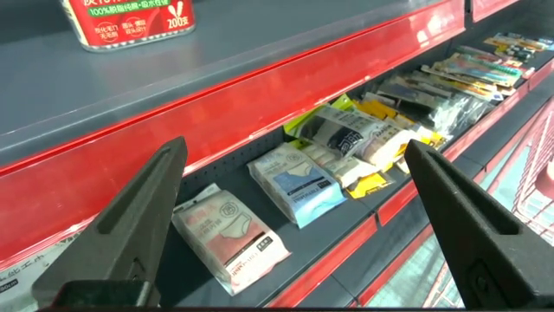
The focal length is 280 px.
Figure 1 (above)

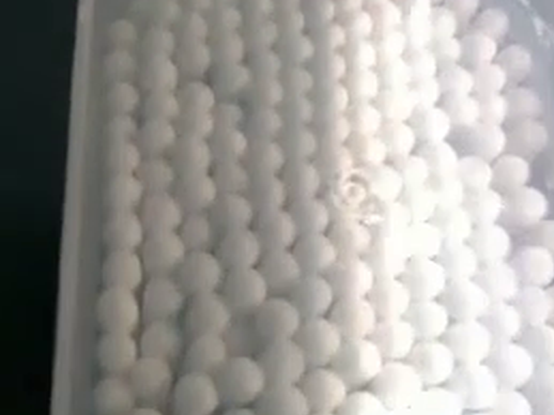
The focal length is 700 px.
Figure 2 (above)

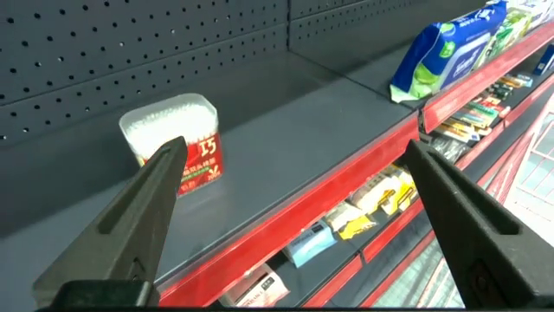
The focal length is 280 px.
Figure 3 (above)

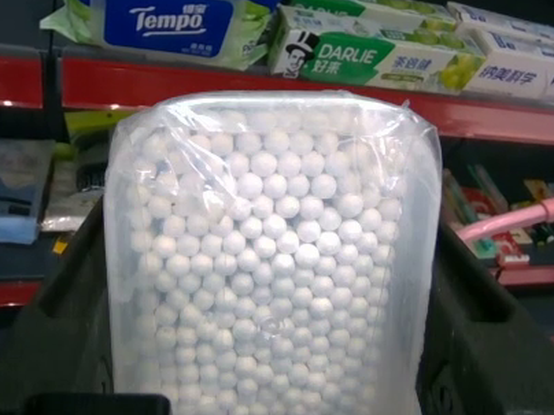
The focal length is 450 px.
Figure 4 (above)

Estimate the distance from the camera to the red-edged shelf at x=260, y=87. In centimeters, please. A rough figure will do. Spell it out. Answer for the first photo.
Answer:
Nineteen centimetres.
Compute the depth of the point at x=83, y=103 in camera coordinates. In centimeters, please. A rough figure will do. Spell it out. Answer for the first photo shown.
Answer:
Fifteen centimetres.
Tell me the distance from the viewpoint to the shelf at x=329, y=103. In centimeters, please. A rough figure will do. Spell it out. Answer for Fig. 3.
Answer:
Forty-five centimetres.
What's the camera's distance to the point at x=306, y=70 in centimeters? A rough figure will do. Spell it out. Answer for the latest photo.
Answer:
Forty-three centimetres.
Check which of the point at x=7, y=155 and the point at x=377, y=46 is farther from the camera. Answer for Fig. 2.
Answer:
The point at x=7, y=155.
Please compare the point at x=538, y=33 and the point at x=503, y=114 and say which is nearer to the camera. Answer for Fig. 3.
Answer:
The point at x=538, y=33.
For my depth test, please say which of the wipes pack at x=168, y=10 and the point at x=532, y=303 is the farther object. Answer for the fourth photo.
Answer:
The point at x=532, y=303.
